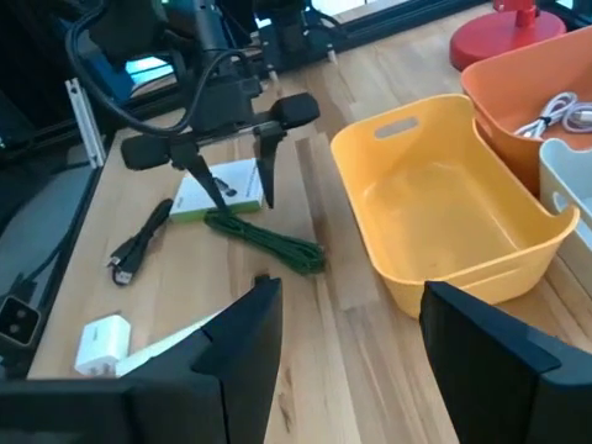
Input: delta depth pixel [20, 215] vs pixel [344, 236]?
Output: Measured from the camera, pixel [20, 215] sits behind pixel [344, 236] by 73.5 in.
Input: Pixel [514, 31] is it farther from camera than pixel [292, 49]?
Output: No
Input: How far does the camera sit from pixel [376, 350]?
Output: Pixel [376, 350] lies at roughly 12.2 in from the camera.
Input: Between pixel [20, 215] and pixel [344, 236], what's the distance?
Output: Measured in 3D, the distance from pixel [20, 215] to pixel [344, 236] is 95.8 in.
